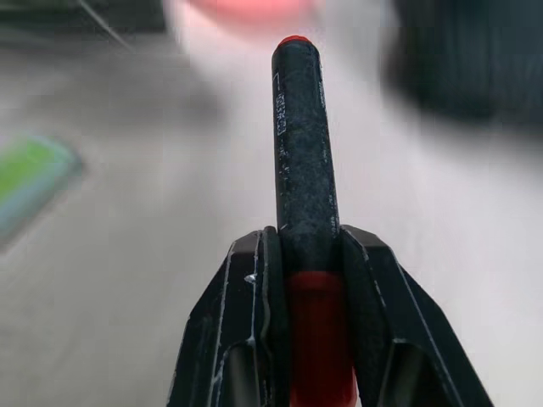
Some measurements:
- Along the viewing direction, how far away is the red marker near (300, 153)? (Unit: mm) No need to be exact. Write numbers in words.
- ninety-eight millimetres
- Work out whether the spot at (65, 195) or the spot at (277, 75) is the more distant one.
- the spot at (65, 195)
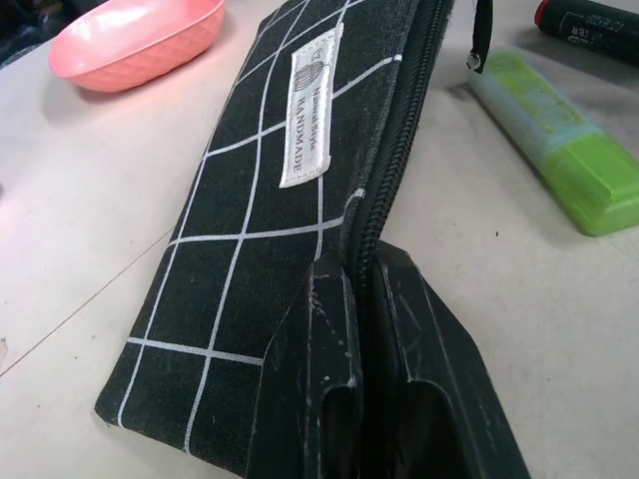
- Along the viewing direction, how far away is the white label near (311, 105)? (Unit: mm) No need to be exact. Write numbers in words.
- one hundred forty-two millimetres
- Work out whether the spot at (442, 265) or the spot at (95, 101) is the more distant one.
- the spot at (95, 101)
